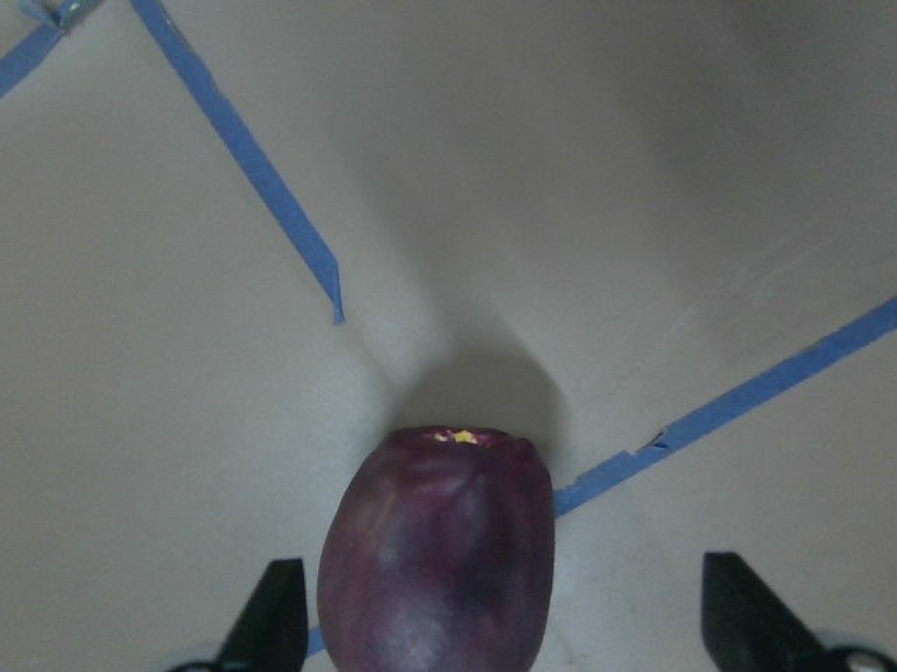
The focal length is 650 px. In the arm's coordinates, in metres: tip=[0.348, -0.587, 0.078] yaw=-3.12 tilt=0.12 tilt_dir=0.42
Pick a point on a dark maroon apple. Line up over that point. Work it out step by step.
Dark maroon apple: pixel (437, 559)
Spot straight below the gripper: (505, 519)
Error right in the picture ≈ -0.019 m
Error up in the picture ≈ -0.011 m
Picture right, in the arm's axes = (cos(yaw), sin(yaw)) = (cos(-3.12), sin(-3.12)) = (-1.000, -0.022)
Picture up, in the arm's axes = (-sin(yaw), cos(yaw)) = (0.022, -1.000)
Move = error right * picture right + error up * picture up = -0.019 * (-1.000, -0.022) + (-0.011) * (0.022, -1.000) = (0.019, 0.011) m
Target = tip + move = (0.348, -0.587) + (0.019, 0.011) = (0.367, -0.576) m
Length of the move = sqrt(0.019^2 + 0.011^2) = 0.022 m
Lined up before moving (within 0.02 m)? 0.022 >= 0.02, so no
